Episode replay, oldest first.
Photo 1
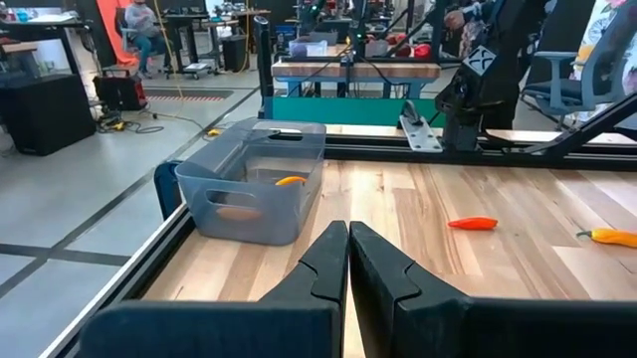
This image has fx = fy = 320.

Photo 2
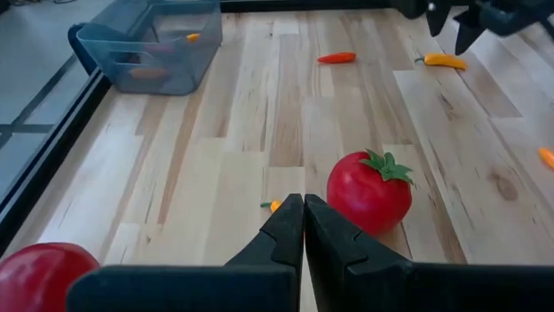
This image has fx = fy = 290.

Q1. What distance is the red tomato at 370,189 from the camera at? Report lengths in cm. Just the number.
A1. 21.4

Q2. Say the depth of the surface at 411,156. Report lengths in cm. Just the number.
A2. 30.9

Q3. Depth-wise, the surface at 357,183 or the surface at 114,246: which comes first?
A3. surface at 357,183

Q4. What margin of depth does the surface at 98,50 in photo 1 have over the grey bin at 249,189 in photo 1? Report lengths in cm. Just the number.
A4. 367.7

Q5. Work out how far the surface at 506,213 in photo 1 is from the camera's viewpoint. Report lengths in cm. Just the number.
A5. 40.8

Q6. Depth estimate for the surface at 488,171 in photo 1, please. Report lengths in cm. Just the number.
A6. 50.8

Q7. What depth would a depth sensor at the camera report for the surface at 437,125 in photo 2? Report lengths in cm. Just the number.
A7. 33.7

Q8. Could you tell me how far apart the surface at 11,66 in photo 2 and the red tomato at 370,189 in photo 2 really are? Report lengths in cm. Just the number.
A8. 288.7

